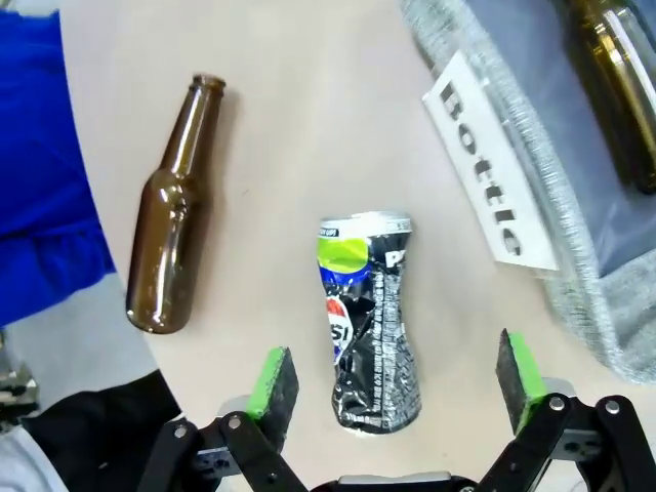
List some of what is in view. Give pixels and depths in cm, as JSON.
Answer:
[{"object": "brown bottle", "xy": [169, 246], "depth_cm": 24.2}, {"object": "silver-grey can", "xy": [369, 329], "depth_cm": 19.5}]

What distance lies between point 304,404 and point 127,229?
0.707 ft

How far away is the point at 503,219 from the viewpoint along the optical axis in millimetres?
179

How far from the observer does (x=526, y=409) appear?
0.306ft

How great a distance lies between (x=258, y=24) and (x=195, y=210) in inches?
5.85

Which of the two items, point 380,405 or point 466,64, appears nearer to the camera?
point 466,64

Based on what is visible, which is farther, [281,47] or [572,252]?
[281,47]

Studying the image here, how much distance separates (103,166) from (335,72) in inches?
9.17

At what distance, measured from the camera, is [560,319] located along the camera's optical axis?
209mm

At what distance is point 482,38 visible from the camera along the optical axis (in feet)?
0.43

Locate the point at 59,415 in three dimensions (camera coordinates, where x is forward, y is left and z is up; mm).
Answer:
(544, 528, -323)

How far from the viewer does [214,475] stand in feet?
0.31

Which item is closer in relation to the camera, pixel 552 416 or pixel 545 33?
pixel 552 416

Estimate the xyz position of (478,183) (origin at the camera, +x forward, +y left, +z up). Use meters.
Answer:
(0.193, -0.084, 0.038)

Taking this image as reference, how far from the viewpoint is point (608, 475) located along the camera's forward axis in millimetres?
66

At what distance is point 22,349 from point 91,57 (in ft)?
8.17

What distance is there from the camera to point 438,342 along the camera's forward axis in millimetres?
236

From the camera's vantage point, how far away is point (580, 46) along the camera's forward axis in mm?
164
